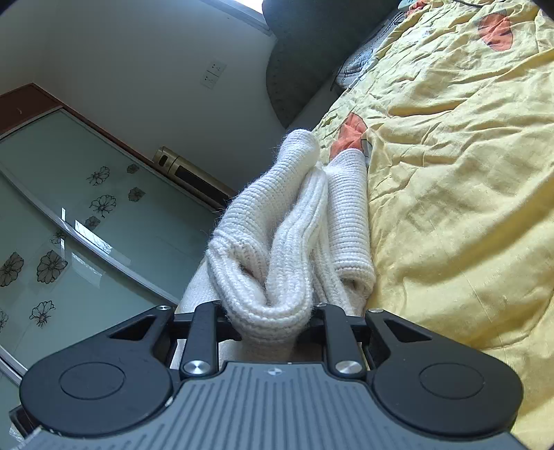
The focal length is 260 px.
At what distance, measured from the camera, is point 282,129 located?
1.431m

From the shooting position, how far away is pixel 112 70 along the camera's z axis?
4.145ft

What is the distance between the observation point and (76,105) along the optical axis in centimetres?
141.7

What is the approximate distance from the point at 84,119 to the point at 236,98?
4.140 ft

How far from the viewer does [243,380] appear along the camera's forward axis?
5.2 centimetres

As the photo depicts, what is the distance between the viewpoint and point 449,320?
0.279ft

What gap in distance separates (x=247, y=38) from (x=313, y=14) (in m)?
0.395

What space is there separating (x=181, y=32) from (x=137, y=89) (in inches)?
19.16

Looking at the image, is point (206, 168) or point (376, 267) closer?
point (376, 267)

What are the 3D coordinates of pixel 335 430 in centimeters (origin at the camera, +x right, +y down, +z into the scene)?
(1.2, 3.7, 3.7)

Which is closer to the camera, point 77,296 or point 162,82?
point 77,296

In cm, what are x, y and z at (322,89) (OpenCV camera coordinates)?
(27.3, -77.4, 124.2)

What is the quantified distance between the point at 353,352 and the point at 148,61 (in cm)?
181.6

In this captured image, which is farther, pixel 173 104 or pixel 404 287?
pixel 173 104

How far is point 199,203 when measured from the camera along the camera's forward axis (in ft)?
5.798

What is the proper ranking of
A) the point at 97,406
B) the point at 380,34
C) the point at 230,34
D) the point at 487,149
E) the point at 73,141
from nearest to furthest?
the point at 97,406
the point at 487,149
the point at 380,34
the point at 230,34
the point at 73,141

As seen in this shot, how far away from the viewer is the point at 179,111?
4.704 feet

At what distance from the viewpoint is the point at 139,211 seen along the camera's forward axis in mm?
1391

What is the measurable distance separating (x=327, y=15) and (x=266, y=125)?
2.472 ft

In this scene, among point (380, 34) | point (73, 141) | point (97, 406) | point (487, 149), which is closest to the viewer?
point (97, 406)

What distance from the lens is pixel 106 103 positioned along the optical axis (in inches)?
55.80

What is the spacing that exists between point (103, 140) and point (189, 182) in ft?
2.808

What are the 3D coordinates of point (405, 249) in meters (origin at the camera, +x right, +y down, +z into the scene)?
(0.082, 0.011, 0.146)
